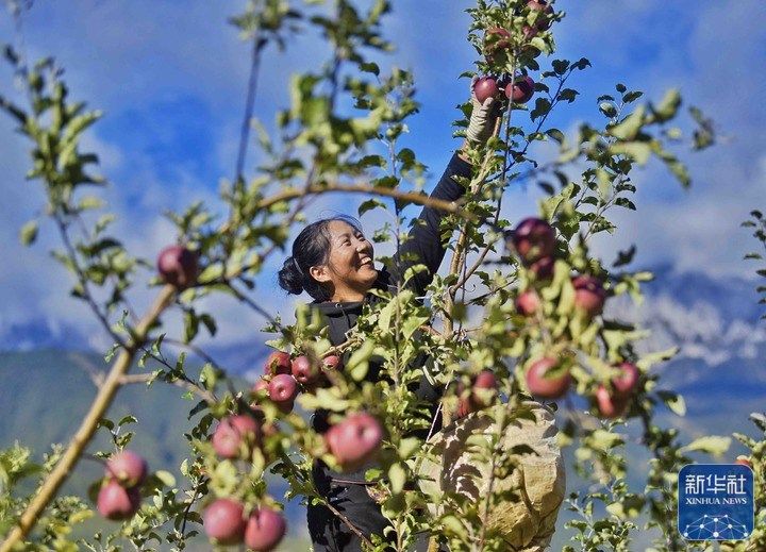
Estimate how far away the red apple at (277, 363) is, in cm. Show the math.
Opposite edges: (265, 366), (291, 366)
Physical size ≈ 6.2 cm
Size in pixels = 291 - 265 = 26 px
Focal length ≈ 1970 px
Distance = focal length * physical size / size in pixels = 1970 * 6.2 / 26 = 469.8 cm
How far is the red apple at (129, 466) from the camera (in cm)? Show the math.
Opposite edges: (106, 468), (148, 468)
Physical size ≈ 7.4 cm
Size in pixels = 148 - 106 = 42 px
Distance = focal length * physical size / size in pixels = 1970 * 7.4 / 42 = 347.1 cm
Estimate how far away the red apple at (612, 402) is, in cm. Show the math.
Opposite edges: (595, 400), (628, 400)
Physical size ≈ 5.7 cm
Size in pixels = 628 - 595 = 33 px
Distance = focal length * physical size / size in pixels = 1970 * 5.7 / 33 = 340.3 cm
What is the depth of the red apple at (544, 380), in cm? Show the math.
Opposite edges: (525, 378), (571, 378)
Physical size ≈ 7.8 cm
Size in pixels = 571 - 525 = 46 px
Distance = focal length * physical size / size in pixels = 1970 * 7.8 / 46 = 334.0 cm
